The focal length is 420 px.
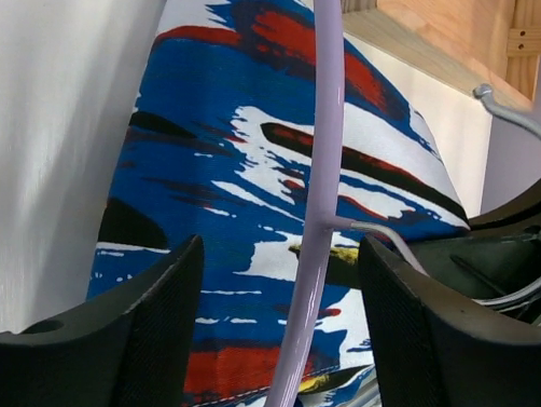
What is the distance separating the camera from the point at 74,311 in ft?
0.284

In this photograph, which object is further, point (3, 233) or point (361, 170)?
point (361, 170)

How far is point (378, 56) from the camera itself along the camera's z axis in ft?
1.309

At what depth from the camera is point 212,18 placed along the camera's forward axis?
0.670ft

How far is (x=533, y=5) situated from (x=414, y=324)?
0.808 m

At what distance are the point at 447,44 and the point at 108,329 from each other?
413 millimetres

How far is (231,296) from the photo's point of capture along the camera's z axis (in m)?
0.208

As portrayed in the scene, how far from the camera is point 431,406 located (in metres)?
0.079

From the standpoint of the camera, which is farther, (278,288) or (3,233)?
(278,288)

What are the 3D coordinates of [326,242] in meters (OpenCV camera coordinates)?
(0.020, 0.014, 0.151)

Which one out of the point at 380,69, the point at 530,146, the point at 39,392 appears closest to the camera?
the point at 39,392

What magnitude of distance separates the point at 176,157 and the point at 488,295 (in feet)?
0.623

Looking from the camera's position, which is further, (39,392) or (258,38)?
(258,38)

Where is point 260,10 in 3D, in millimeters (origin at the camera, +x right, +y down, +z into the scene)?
(-5, -99, 214)

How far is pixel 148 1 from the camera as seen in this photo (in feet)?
0.724

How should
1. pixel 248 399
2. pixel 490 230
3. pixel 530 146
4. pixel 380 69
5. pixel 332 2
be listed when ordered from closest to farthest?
pixel 332 2, pixel 248 399, pixel 490 230, pixel 380 69, pixel 530 146

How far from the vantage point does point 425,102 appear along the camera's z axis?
489 millimetres

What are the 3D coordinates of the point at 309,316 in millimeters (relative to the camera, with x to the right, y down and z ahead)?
(14, 41, 152)

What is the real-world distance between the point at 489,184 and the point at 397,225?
0.669 metres

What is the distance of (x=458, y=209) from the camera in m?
0.252

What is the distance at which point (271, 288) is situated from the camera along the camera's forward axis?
0.718ft

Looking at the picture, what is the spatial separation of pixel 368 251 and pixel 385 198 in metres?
0.101

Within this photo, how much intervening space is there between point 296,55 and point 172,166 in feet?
0.297
